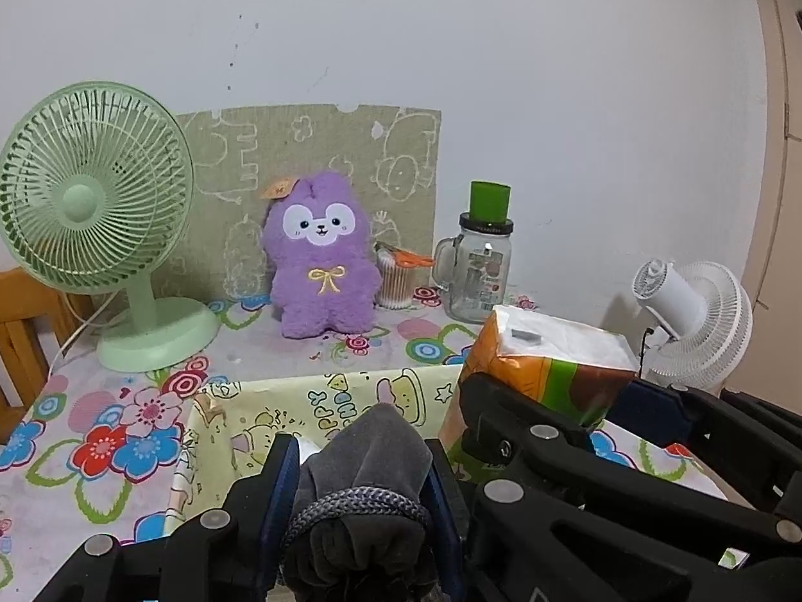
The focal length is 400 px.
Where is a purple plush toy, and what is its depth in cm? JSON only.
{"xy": [326, 282], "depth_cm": 46.6}
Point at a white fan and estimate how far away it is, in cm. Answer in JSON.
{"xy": [676, 302], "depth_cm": 54.5}
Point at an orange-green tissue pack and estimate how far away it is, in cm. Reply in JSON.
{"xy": [573, 366], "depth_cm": 10.5}
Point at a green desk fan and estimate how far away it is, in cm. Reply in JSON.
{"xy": [95, 172], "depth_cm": 27.1}
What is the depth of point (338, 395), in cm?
25.1
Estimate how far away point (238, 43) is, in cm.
40.7
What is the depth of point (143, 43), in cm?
37.0
